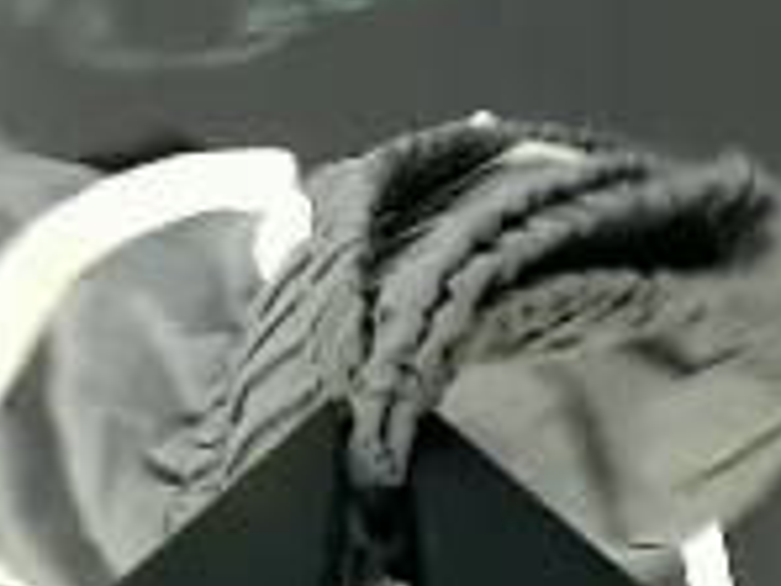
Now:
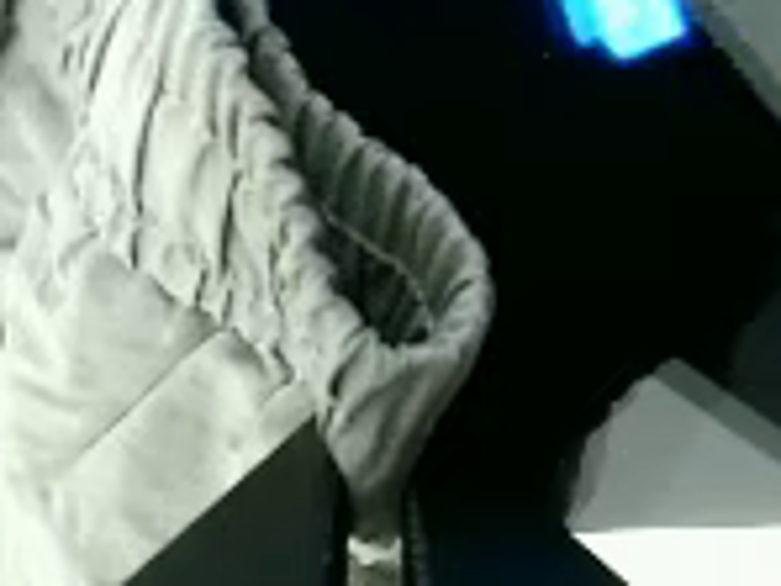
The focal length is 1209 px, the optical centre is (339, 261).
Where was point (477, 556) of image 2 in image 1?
on the gripper
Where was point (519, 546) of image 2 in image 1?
on the gripper
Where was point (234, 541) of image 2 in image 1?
on the gripper
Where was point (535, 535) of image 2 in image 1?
on the gripper
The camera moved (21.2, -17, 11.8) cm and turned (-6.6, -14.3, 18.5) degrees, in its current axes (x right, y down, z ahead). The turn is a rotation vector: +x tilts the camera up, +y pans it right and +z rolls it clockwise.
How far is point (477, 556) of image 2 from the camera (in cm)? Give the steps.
Same point in image 1: it moves with the camera, so can't triangulate
Depth by eye ≈ 11.7 cm
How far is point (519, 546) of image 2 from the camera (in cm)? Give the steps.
Same point in image 1: it moves with the camera, so can't triangulate
Depth by eye ≈ 11.9 cm
